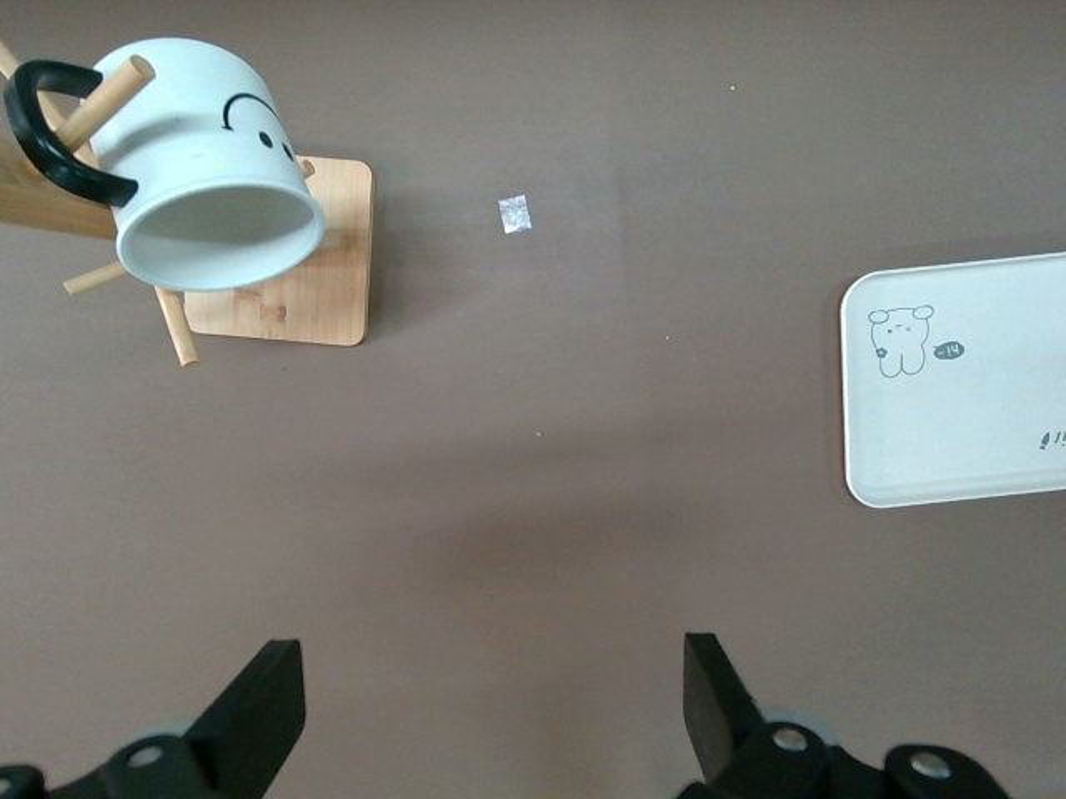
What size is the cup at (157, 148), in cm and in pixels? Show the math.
True span ≈ 12.5 cm
Edge pixels: (115, 52), (221, 289)
Apparent span = √((221 - 115)² + (289 - 52)²) = 260 px
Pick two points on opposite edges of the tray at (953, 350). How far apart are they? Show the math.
True span ≈ 21.7 cm
Edge pixels: (952, 265), (959, 498)
Apparent span = √((959 - 952)² + (498 - 265)²) = 233 px
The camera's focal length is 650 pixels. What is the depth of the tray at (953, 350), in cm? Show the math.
Distance = focal length × true span / apparent span = 650 × 21.7 / 233 = 60.5 cm
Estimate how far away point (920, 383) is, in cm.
59.0
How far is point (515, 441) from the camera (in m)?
0.598
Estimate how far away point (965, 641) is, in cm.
63.1
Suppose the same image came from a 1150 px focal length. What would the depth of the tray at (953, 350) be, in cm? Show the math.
Distance = focal length × true span / apparent span = 1150 × 21.7 / 233 = 107.1 cm
